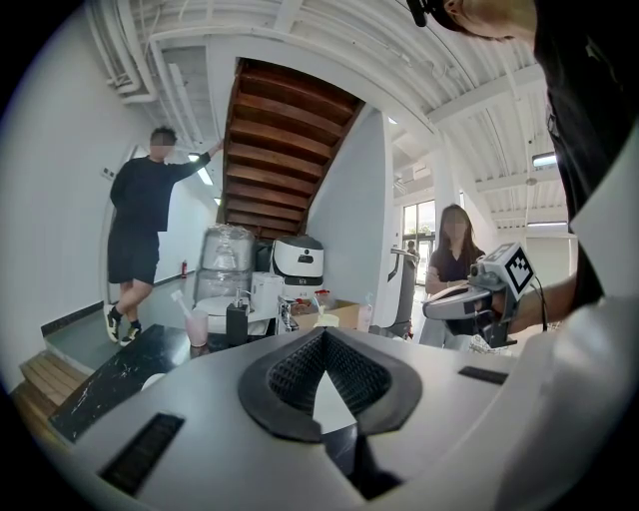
I need to know if pixel (361, 181) is closer than 0.7 meters to the camera. (yes/no)
Answer:
No.
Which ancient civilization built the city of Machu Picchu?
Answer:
Machu Picchu was built by the Inca civilization.
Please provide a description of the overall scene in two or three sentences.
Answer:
The photo shows a bright indoor space with white walls and exposed white pipes and beams overhead, seen through a wide-angle lens with a dark gripper in the foreground. A person in dark clothing stands on the left, a person with long hair is on the right, and part of another person in black is visible at the right edge. Between them are a wooden staircase seen from below and a counter area holding various containers and a white machine.
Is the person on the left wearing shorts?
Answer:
Yes, dark shorts.
How far back from the lens is the black dispenser at (235, 322)? A rough figure will do.
Answer:
Around 0.4 meters.
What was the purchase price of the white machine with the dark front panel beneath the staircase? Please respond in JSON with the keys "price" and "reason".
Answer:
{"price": null, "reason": "The purchase price cannot be determined from the photo."}
How far does the camera sit from pixel (354, 276)? A rough figure will do.
Answer:
Around 1.3 meters.
